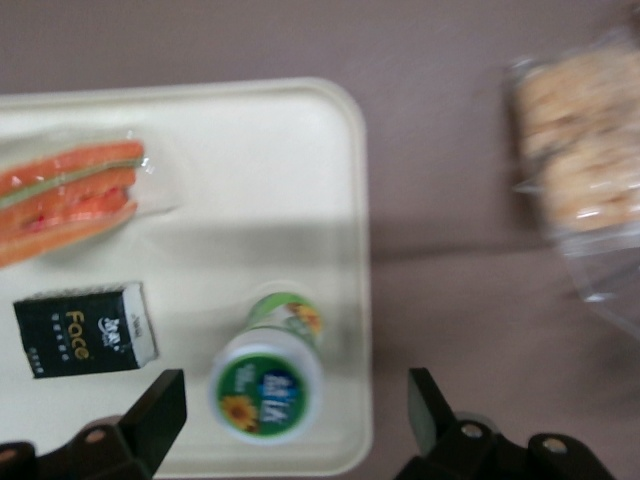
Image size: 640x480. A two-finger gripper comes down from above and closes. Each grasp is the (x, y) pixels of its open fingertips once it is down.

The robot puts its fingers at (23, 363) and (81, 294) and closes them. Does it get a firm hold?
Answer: No

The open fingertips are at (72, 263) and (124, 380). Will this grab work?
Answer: No

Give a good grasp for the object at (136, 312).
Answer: [[80, 272], [105, 375]]

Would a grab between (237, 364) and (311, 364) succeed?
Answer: No

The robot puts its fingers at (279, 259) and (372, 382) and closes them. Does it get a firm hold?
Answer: No

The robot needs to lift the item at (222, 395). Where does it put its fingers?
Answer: [[206, 343], [340, 386]]

